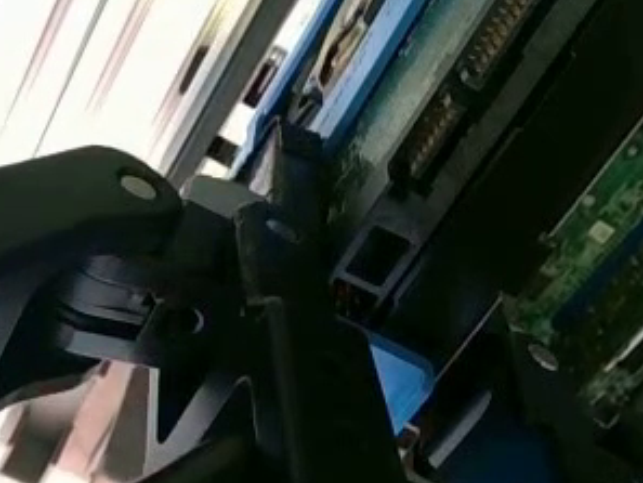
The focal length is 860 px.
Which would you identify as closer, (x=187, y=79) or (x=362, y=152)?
(x=362, y=152)

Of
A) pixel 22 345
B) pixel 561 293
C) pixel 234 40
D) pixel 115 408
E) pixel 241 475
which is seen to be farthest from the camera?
pixel 115 408

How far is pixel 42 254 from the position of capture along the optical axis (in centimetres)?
9.6

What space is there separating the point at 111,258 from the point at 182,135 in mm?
428

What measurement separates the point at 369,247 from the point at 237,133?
224 millimetres

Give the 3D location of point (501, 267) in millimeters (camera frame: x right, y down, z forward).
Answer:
(27, 4, 129)

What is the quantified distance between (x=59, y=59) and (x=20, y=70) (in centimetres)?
2.6

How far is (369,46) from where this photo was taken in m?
0.160

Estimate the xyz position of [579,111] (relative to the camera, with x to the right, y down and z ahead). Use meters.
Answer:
(0.035, -0.018, 0.118)

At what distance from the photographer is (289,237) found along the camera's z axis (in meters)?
0.121

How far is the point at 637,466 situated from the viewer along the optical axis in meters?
0.120

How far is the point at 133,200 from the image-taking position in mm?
110

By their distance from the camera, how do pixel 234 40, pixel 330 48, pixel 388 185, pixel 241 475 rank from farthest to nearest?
pixel 234 40
pixel 330 48
pixel 388 185
pixel 241 475

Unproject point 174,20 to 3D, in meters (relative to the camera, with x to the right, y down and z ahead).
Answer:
(-0.085, -0.127, 0.494)

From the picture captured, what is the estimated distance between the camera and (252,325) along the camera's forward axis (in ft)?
0.335

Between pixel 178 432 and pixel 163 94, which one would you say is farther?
pixel 163 94

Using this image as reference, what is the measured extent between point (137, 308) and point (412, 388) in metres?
0.046

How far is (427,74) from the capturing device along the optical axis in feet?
0.428

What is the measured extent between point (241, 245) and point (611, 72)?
55 millimetres

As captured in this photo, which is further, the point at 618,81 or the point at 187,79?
the point at 187,79

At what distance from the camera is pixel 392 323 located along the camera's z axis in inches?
5.27

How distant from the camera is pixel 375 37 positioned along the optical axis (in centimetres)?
15.9
